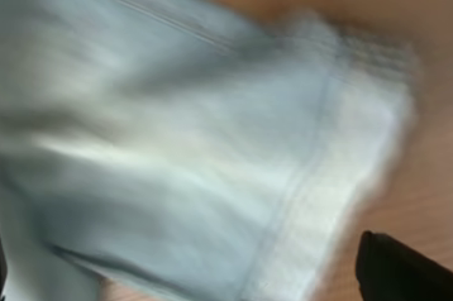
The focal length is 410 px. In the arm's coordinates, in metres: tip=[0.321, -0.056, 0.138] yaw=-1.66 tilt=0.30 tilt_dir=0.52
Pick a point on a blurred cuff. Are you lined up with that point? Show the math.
Blurred cuff: pixel (333, 165)
Going straight down, the gripper lands at: (235, 115)
Error right in the picture ≈ 0.056 m
Error up in the picture ≈ -0.026 m
Picture right, in the arm's axes = (cos(yaw), sin(yaw)) = (cos(-1.66), sin(-1.66)) = (-0.089, -0.996)
Picture up, in the arm's axes = (-sin(yaw), cos(yaw)) = (0.996, -0.089)
Move = error right × picture right + error up × picture up = 0.056 × (-0.089, -0.996) + (-0.026) × (0.996, -0.089) = (-0.031, -0.053) m
New position = tip + move = (0.321, -0.056) + (-0.031, -0.053) = (0.290, -0.109) m
Distance to move = √((-0.031)² + (-0.053)²) = 0.061 m
Lined up (within 0.02 m)? 0.061 ≥ 0.02, so no
